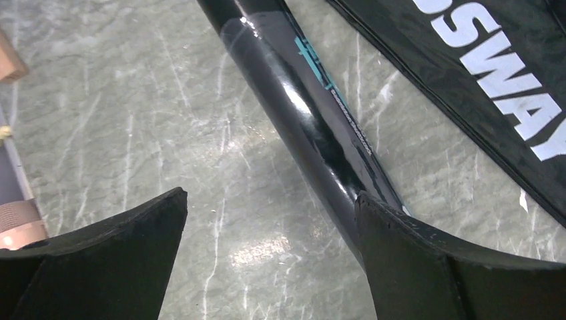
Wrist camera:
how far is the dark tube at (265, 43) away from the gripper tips 141 millimeters
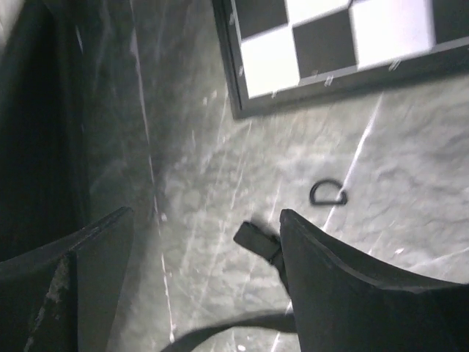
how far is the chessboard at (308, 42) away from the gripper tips 126 millimeters
